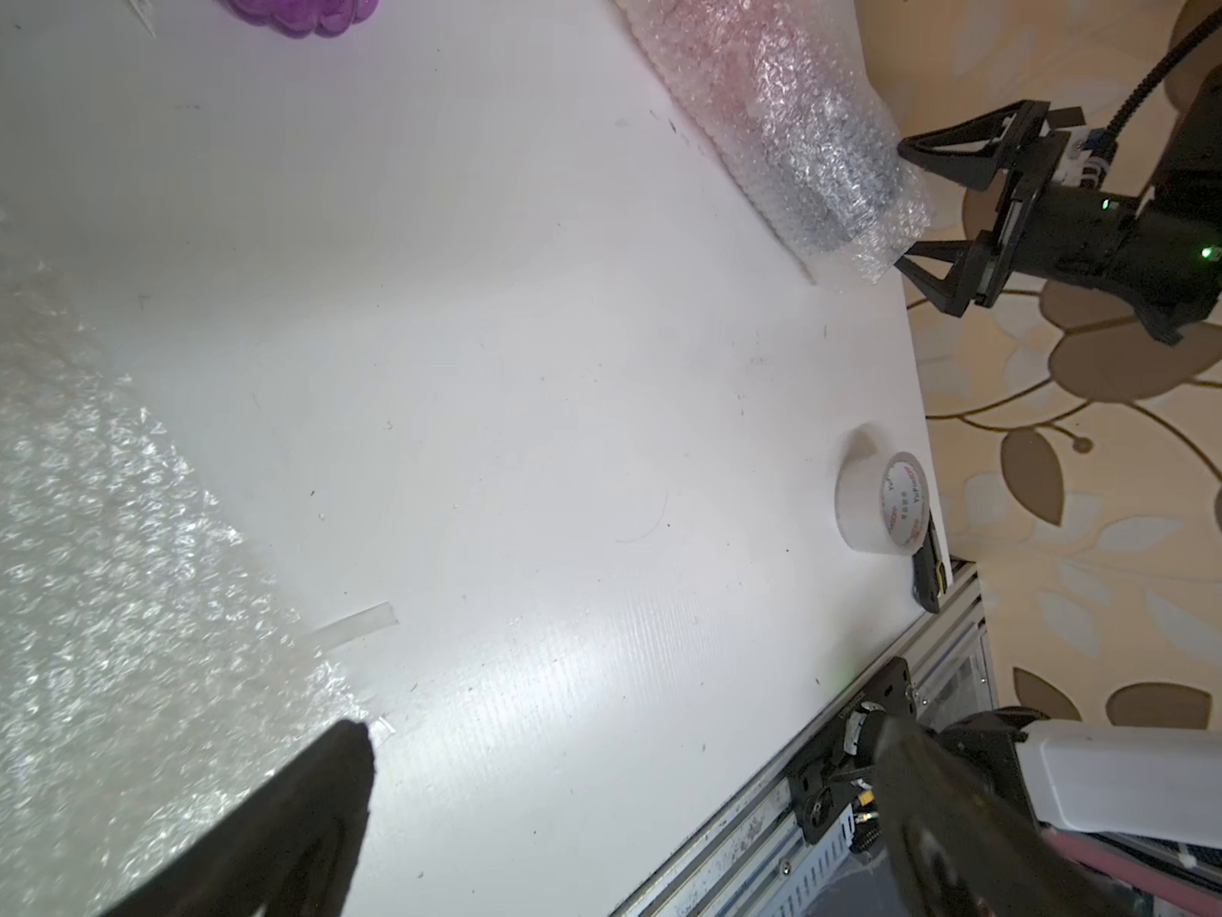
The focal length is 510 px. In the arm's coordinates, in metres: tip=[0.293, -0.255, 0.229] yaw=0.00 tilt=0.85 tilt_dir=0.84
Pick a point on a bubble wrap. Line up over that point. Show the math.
Bubble wrap: pixel (751, 62)
Where the gripper would land: (376, 604)
Offset right in the picture ≈ 0.222 m
Offset up in the picture ≈ 0.352 m
Picture right, in the arm's axes = (cos(yaw), sin(yaw)) = (cos(0.00), sin(0.00)) = (1.000, 0.000)
Picture up, in the arm's axes = (-sin(yaw), cos(yaw)) = (0.000, 1.000)
Move = offset right × picture right + offset up × picture up = 0.222 × (1.000, 0.000) + 0.352 × (0.000, 1.000) = (0.222, 0.352) m
New position = tip + move = (0.293, -0.255) + (0.222, 0.352) = (0.515, 0.097) m
Length of the move = √(0.222² + 0.352²) = 0.416 m
Lined up before the move (within 0.02 m)? 0.416 ≥ 0.02, so no
